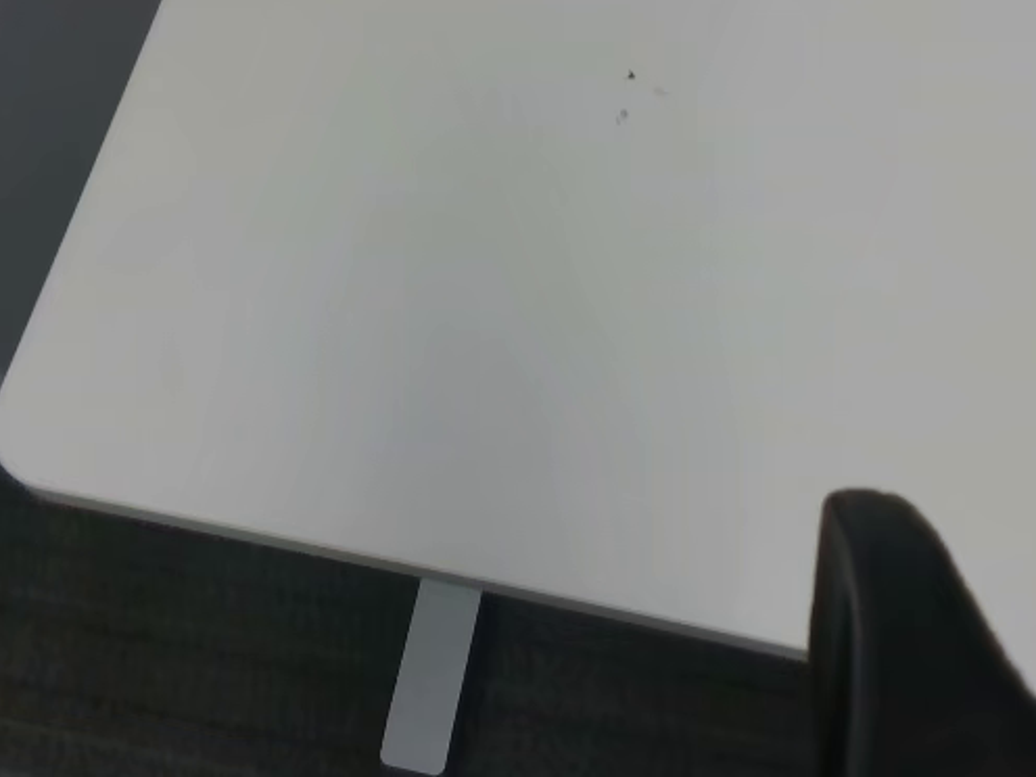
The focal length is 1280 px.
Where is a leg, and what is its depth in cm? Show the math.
Location: (425, 702)
Edges: (400, 671), (463, 684)
Apparent size = sqrt((463 - 400)^2 + (684 - 671)^2) = 64 px
True size ≈ 6.9 cm
Depth = focal length * true size / apparent size = 1280 * 6.9 / 64 = 138.0 cm
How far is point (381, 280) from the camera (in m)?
0.531
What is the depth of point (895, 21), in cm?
58.2
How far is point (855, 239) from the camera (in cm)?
53.5
